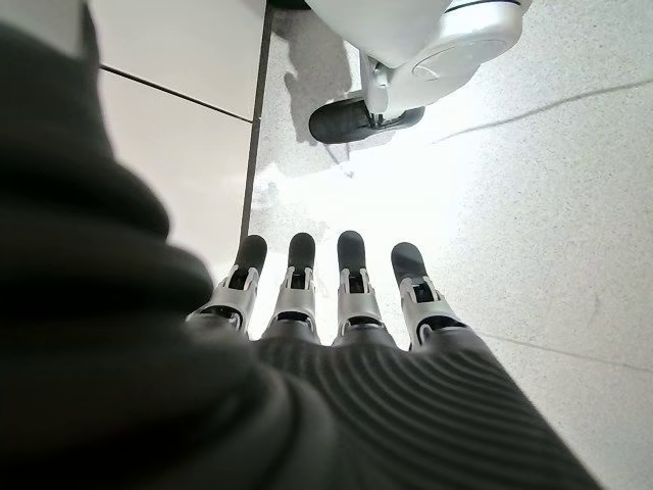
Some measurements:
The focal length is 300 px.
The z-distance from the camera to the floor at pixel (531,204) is 500 mm.
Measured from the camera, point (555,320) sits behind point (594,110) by 72 mm.
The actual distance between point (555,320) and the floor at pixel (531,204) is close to 207 mm.
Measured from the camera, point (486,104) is 479 mm away.
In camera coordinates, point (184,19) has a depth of 274 mm.
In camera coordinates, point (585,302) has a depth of 512 mm.
